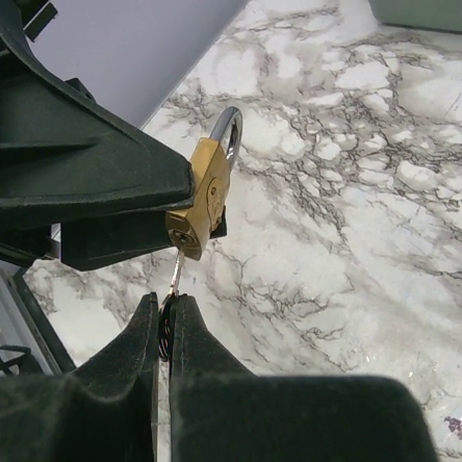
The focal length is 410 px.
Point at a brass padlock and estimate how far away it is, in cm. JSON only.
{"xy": [190, 226], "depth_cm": 13.6}
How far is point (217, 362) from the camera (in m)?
0.084
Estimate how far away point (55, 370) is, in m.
0.490
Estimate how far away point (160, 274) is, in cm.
46.8
